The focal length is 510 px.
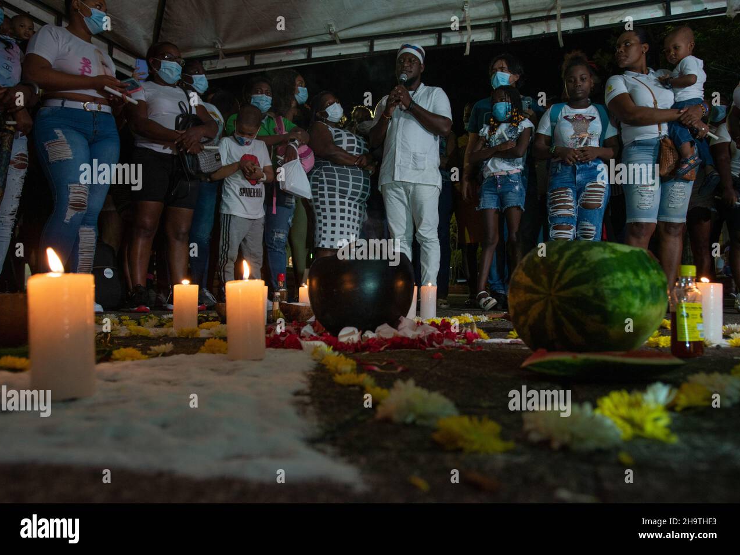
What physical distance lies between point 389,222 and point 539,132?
5.50 ft

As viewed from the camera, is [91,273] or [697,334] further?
[91,273]

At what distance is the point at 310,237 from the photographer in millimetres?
6236

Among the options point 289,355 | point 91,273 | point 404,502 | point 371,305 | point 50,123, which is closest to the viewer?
point 404,502

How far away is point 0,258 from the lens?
3939 mm

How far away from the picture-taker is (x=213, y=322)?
11.2 ft

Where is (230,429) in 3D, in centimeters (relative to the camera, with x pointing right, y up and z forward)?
(-30, -32, 109)

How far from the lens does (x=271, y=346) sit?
8.12 ft

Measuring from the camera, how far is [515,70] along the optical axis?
17.7 feet

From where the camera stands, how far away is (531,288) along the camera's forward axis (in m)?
2.00

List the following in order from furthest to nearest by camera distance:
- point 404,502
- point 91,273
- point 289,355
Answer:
point 91,273
point 289,355
point 404,502

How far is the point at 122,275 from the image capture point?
5.80 meters

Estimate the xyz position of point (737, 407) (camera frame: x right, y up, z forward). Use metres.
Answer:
(0.95, -0.34, 1.33)

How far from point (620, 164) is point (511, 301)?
10.3 feet

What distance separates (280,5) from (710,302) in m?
5.19

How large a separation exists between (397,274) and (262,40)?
15.3 ft

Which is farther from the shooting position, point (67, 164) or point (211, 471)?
point (67, 164)

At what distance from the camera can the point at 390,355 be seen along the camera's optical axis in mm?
2293

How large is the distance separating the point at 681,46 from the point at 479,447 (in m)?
4.84

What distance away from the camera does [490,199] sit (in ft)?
16.9

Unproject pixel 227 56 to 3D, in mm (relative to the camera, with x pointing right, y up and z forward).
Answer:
(-1794, 2794, 6464)

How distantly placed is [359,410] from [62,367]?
0.78 metres

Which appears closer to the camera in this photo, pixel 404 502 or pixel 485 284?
pixel 404 502
